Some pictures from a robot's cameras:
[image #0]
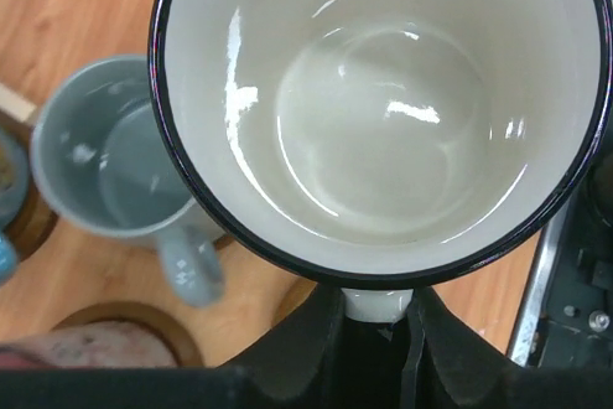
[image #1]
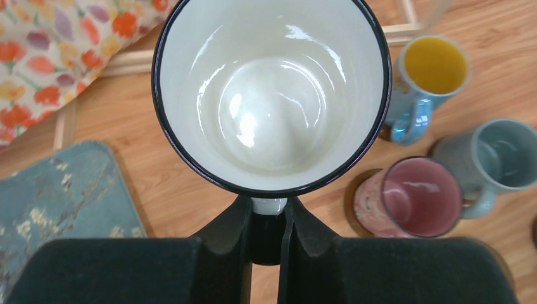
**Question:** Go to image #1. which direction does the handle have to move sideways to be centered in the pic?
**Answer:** left

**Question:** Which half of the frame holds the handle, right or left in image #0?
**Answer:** left

